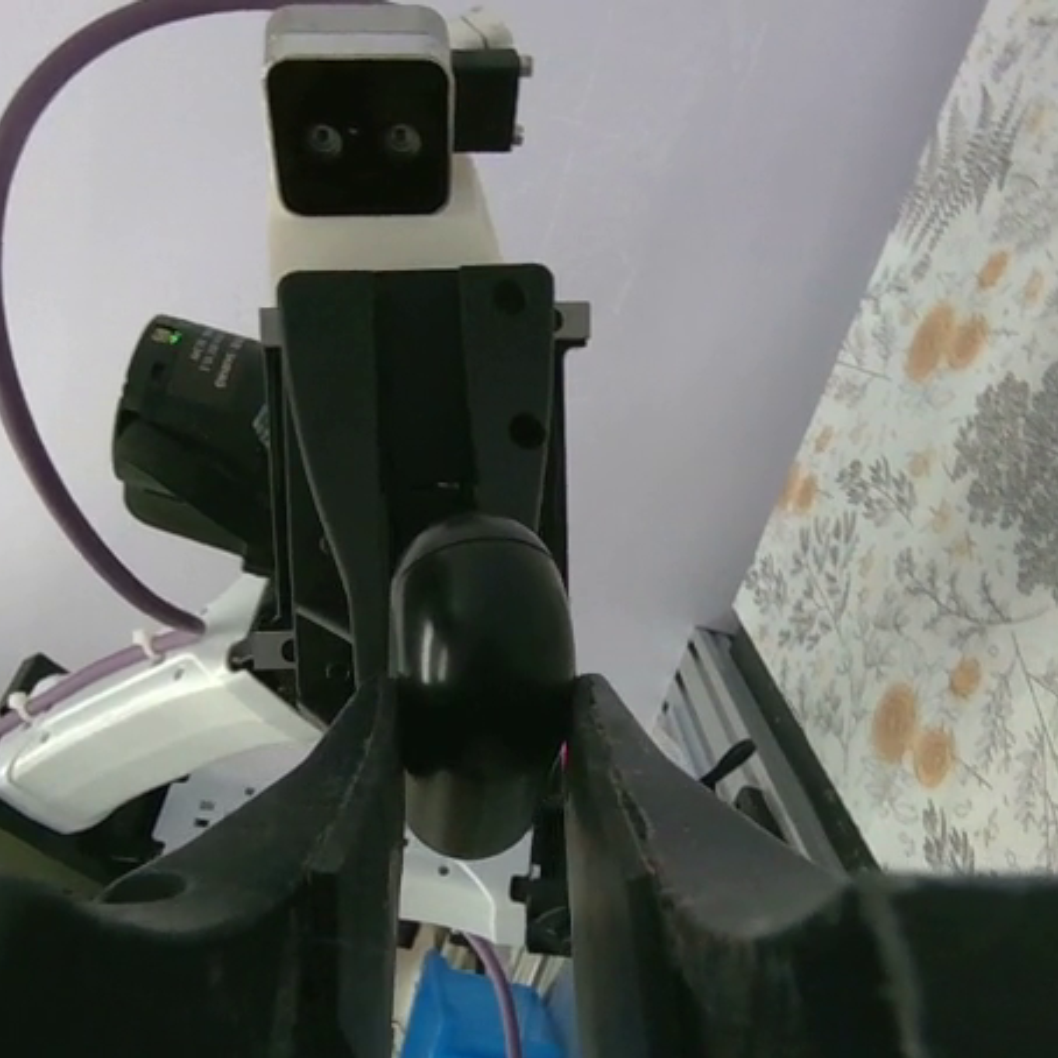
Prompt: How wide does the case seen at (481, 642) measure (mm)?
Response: 22 millimetres.

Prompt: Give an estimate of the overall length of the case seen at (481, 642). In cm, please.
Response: 4.9 centimetres.

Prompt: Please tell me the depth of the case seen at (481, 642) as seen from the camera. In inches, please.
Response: 5.0 inches.

